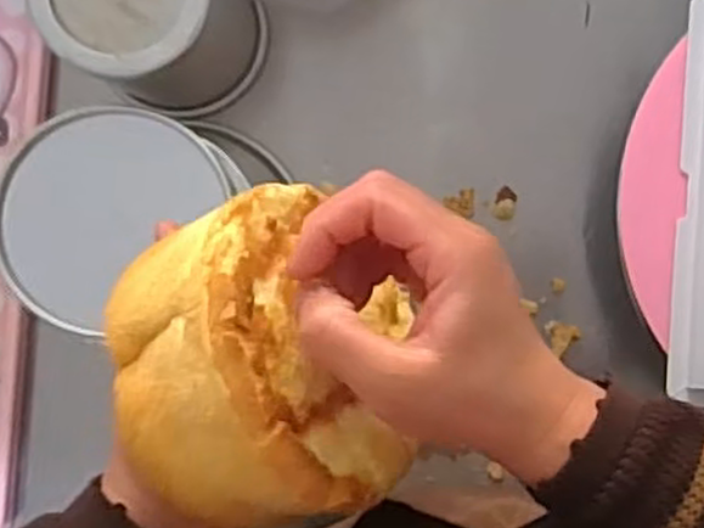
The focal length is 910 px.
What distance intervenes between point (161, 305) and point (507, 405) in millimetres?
139

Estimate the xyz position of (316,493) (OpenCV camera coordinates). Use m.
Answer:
(-0.010, 0.089, 0.370)

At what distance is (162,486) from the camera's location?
1.260 feet

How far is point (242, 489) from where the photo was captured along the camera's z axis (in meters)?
0.37

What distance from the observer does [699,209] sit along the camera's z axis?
478 millimetres

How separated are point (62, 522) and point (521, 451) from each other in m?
0.18

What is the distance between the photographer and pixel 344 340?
34.3cm

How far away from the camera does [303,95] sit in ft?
2.33

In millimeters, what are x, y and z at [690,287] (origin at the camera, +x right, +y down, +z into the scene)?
(187, 14, 477)

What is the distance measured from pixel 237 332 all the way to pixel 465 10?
0.44m

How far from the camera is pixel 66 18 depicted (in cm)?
56.3

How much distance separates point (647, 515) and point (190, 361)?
0.598ft

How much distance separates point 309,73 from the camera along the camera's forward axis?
71.1 centimetres

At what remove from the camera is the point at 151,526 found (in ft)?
1.30

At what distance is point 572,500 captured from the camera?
0.35 m

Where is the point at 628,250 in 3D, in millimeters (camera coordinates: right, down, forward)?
(155, -8, 493)
